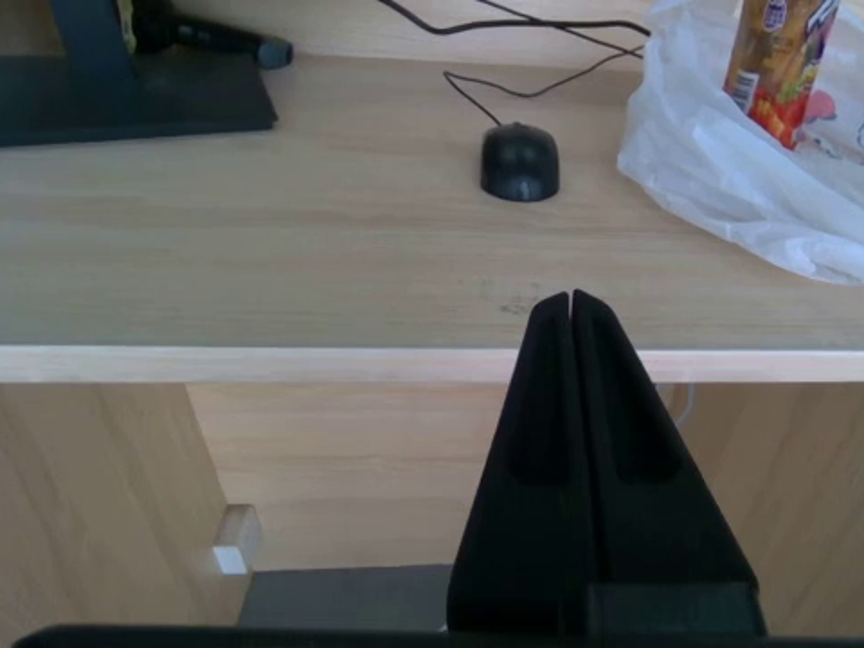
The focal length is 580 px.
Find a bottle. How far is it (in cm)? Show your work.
Location: (773, 65)
Edge pixels: (732, 51), (815, 75)
Span in the image = √((815 − 732)² + (75 − 51)²) = 86 px
True span ≈ 6.0 cm
Depth = focal length × true span ÷ span in the image = 580 × 6.0 ÷ 86 = 40.5 cm
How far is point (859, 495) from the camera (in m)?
0.514
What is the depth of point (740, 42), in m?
0.408
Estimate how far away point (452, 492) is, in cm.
105.2
